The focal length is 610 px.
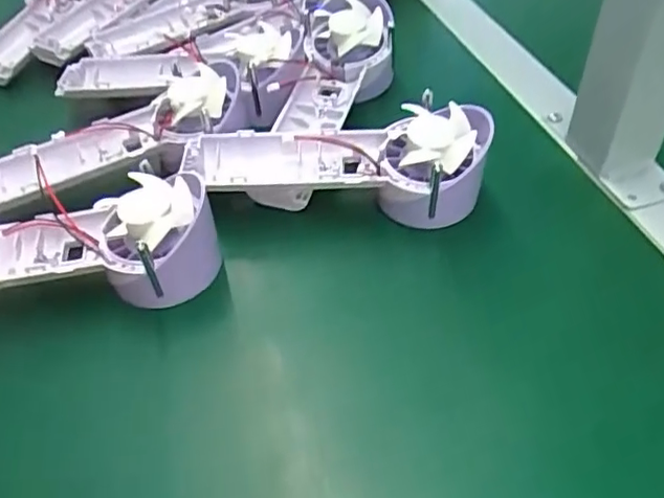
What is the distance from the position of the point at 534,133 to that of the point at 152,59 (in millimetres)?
282

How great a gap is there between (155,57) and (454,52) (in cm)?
22.7

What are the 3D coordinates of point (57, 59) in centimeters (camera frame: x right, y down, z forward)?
(-20.8, -14.4, 46.0)

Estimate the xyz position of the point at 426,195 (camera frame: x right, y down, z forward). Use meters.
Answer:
(0.052, -0.030, 0.333)

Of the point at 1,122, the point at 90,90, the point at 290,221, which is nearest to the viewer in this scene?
the point at 290,221

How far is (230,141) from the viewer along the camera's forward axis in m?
0.371

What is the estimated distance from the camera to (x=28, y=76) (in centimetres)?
46.7

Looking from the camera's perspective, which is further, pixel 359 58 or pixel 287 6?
pixel 287 6

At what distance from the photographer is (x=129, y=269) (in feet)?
1.000

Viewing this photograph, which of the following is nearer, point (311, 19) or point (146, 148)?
point (146, 148)

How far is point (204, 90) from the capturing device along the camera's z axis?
382 millimetres

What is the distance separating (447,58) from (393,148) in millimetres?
155

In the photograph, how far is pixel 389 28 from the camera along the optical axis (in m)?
0.424

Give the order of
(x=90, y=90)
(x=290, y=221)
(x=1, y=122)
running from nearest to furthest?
1. (x=290, y=221)
2. (x=90, y=90)
3. (x=1, y=122)

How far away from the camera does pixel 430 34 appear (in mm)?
495

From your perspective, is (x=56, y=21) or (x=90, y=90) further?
(x=56, y=21)

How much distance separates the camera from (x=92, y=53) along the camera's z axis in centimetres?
44.7

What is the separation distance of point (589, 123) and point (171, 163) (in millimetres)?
262

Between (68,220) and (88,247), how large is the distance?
1.8 centimetres

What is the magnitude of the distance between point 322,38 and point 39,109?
217 millimetres

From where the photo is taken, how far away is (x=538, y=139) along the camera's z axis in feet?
1.402

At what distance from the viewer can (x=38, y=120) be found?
0.458 metres

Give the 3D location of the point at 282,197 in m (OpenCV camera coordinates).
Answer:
(-0.029, -0.030, 0.357)
